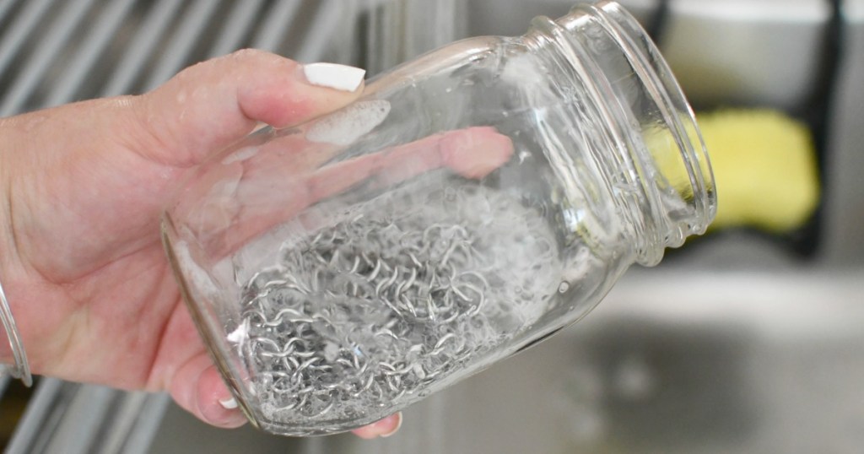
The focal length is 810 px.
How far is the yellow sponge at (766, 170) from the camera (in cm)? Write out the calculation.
Opposite edges: (766, 109), (766, 231)
Actual span ≈ 11.3 cm
Apparent span = 231 - 109 = 122 px
Distance = focal length × actual span / apparent span = 810 × 11.3 / 122 = 75.0 cm
